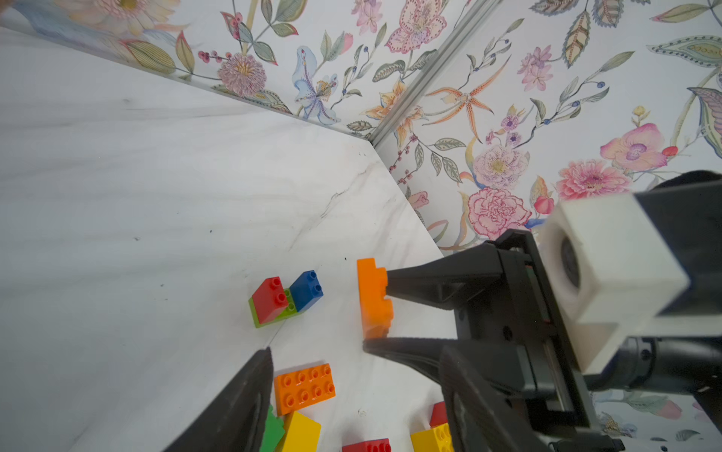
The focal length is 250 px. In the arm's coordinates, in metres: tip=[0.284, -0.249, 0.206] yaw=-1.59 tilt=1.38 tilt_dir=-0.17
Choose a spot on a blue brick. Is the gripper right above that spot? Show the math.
Blue brick: at (307, 290)
Where the gripper would land: below the picture
Error right in the picture ≈ 0.042 m
Error up in the picture ≈ 0.133 m
Picture right, in the arm's axes = (cos(yaw), sin(yaw)) = (cos(-1.59), sin(-1.59)) = (-0.019, -1.000)
Picture up, in the arm's axes = (-sin(yaw), cos(yaw)) = (1.000, -0.019)
Move = error right × picture right + error up × picture up = 0.042 × (-0.019, -1.000) + 0.133 × (1.000, -0.019) = (0.132, -0.045) m
Goal = tip + move = (0.284, -0.249) + (0.132, -0.045) = (0.416, -0.294) m
Length of the move = √(0.132² + (-0.045)²) = 0.139 m
Lined up (within 0.02 m)? 0.139 ≥ 0.02, so no
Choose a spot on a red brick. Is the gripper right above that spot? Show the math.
Red brick: at (269, 299)
Where the gripper would land: below the picture
Error right in the picture ≈ 0.004 m
Error up in the picture ≈ 0.105 m
Picture right, in the arm's axes = (cos(yaw), sin(yaw)) = (cos(-1.59), sin(-1.59)) = (-0.019, -1.000)
Picture up, in the arm's axes = (-sin(yaw), cos(yaw)) = (1.000, -0.019)
Move = error right × picture right + error up × picture up = 0.004 × (-0.019, -1.000) + 0.105 × (1.000, -0.019) = (0.105, -0.006) m
Goal = tip + move = (0.284, -0.249) + (0.105, -0.006) = (0.389, -0.255) m
Length of the move = √(0.105² + (-0.006)²) = 0.105 m
Lined up (within 0.02 m)? 0.105 ≥ 0.02, so no
